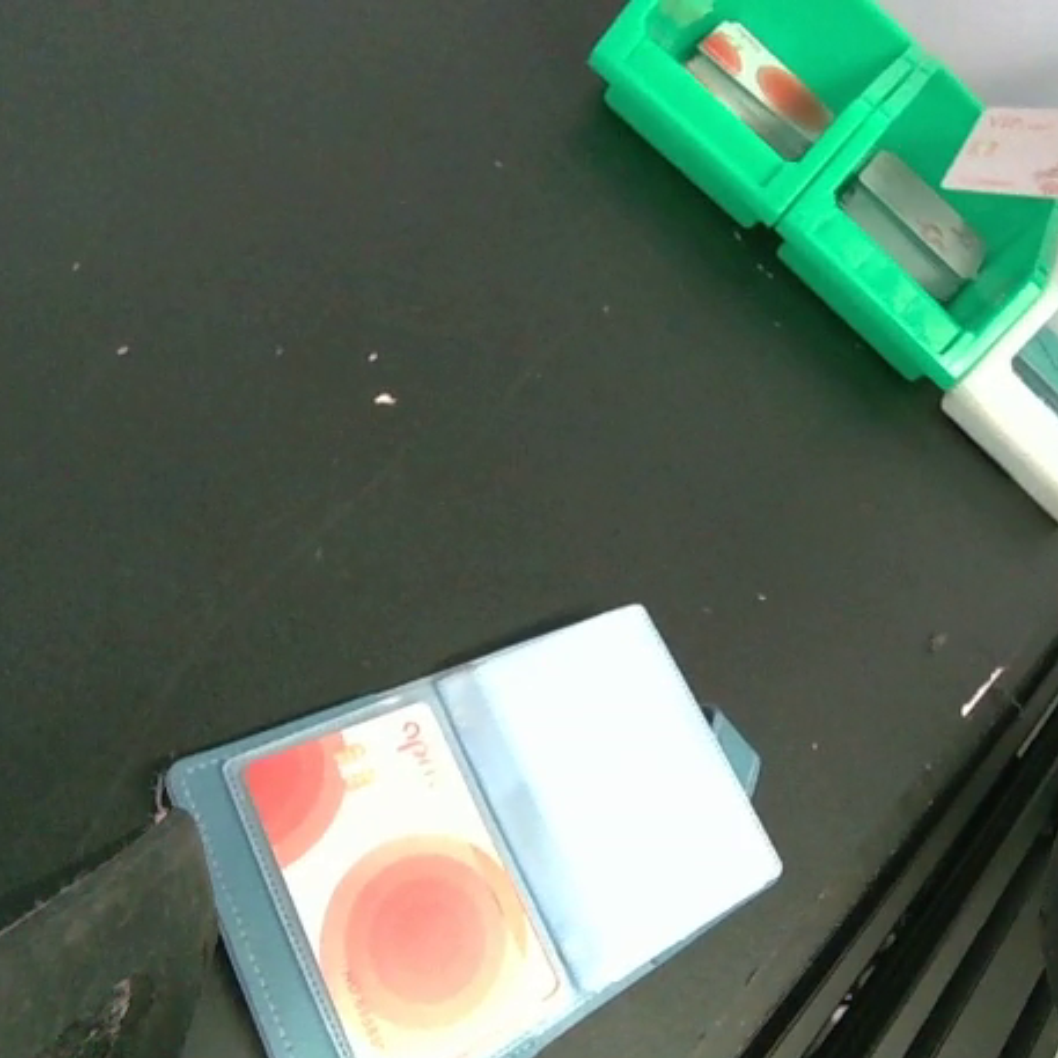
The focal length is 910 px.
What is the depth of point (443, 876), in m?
0.236
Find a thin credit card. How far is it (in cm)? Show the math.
Position in the image: (438, 971)
Edges: (306, 939), (500, 858)
Apparent size = √((500 − 306)² + (939 − 858)²) = 210 px
Real size ≈ 5.3 cm
Distance = focal length × real size / apparent size = 910 × 5.3 / 210 = 23.0 cm
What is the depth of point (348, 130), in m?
0.362
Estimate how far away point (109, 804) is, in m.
0.214
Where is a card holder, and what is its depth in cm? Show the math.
Position in the image: (535, 751)
Edges: (235, 964), (739, 786)
Apparent size = √((739 − 235)² + (964 − 786)²) = 535 px
Real size ≈ 14.6 cm
Distance = focal length × real size / apparent size = 910 × 14.6 / 535 = 24.8 cm
